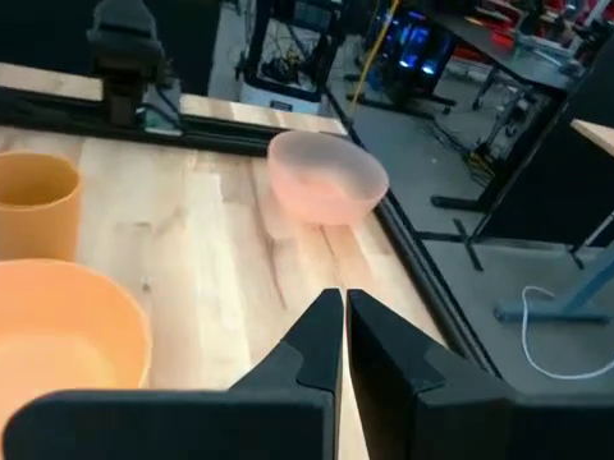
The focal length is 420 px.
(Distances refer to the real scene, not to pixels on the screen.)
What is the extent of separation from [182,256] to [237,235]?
0.077 m

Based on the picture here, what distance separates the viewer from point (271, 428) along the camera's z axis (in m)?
0.034

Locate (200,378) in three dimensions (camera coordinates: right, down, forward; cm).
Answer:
(-9.2, 12.8, 35.3)

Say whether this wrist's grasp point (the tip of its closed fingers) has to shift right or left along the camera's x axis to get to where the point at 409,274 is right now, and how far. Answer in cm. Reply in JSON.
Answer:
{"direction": "right", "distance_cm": 12.6}

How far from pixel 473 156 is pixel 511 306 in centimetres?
177.0

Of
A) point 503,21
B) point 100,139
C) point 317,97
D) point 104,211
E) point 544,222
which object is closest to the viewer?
point 104,211

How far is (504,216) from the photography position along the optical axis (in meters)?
2.289

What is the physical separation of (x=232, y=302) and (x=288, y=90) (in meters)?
2.374

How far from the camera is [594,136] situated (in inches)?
61.21

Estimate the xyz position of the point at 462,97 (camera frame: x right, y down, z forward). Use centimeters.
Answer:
(171.2, -146.0, 457.8)

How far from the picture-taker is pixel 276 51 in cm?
282.2

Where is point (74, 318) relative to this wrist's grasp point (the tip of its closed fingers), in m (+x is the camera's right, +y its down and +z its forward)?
(-0.200, 0.053, 0.225)

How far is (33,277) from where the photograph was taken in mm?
314

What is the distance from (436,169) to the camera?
304.2cm

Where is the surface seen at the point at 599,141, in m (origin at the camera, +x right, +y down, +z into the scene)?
(1.087, -0.331, 1.539)

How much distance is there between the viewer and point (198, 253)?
464 millimetres

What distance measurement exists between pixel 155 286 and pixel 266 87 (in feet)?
7.805

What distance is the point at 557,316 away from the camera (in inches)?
78.05

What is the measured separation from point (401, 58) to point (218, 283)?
388.2 cm

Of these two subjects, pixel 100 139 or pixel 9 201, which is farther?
pixel 100 139

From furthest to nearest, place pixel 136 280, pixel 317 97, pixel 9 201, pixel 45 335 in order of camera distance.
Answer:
pixel 317 97, pixel 136 280, pixel 9 201, pixel 45 335

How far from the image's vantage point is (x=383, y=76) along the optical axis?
3.983 meters

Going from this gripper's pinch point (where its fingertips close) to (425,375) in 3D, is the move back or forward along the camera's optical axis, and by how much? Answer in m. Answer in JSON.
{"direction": "back", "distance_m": 0.047}

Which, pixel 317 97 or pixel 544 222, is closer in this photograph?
pixel 544 222

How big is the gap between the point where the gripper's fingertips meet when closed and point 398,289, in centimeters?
42.7

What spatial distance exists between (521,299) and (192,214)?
2007 mm

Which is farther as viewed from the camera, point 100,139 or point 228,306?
point 100,139
